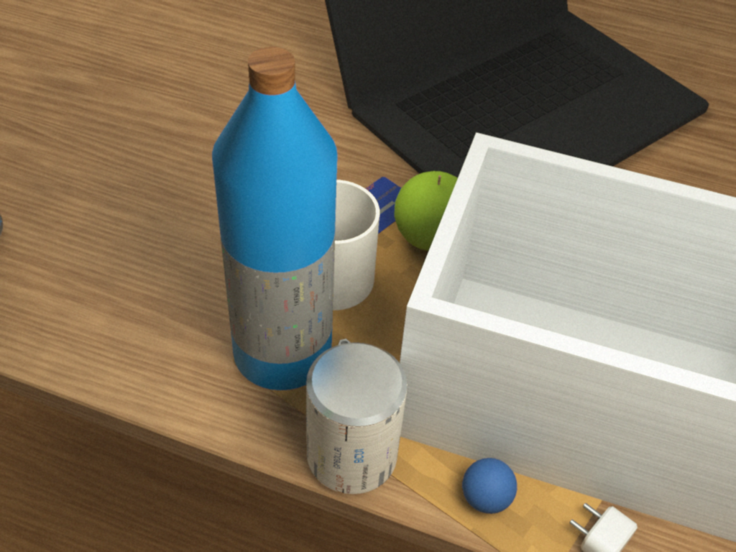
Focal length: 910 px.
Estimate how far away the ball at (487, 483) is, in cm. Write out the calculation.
Physical span ≈ 4.1 cm
Endpoints: (470, 466), (509, 505)
Apparent span = √((509 − 470)² + (505 − 466)²) = 55 px
Distance = focal length × physical span / apparent span = 910 × 4.1 / 55 = 67.8 cm
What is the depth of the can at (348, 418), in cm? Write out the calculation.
Physical span ≈ 7.0 cm
Endpoints: (307, 418), (402, 418)
Apparent span = 402 − 307 = 95 px
Distance = focal length × physical span / apparent span = 910 × 7.0 / 95 = 67.1 cm
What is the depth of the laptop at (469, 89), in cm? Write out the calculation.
Physical span ≈ 41.2 cm
Endpoints: (344, 89), (689, 89)
Apparent span = 689 − 344 = 345 px
Distance = focal length × physical span / apparent span = 910 × 41.2 / 345 = 108.7 cm
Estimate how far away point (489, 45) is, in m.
1.119
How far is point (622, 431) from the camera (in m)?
0.662
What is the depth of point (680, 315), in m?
0.822
